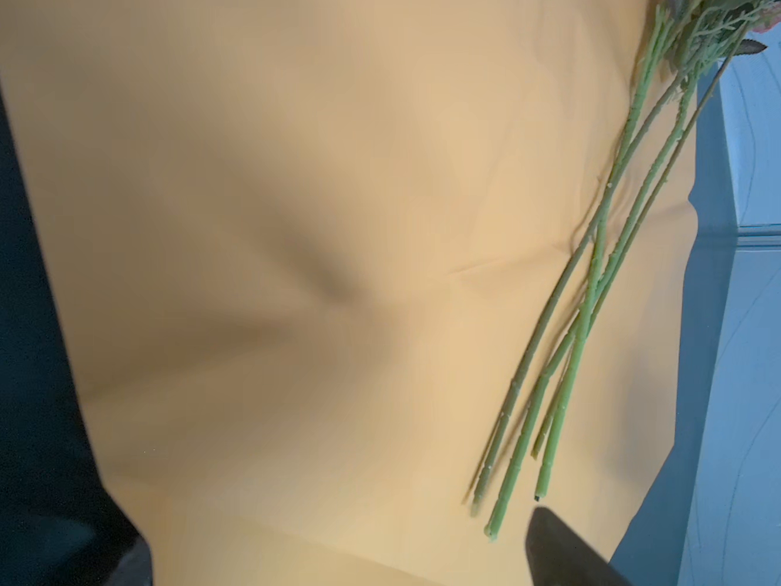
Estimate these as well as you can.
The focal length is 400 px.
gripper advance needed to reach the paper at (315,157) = 2.2in.
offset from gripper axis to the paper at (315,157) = Left by 0.3in; up by 2.9in.
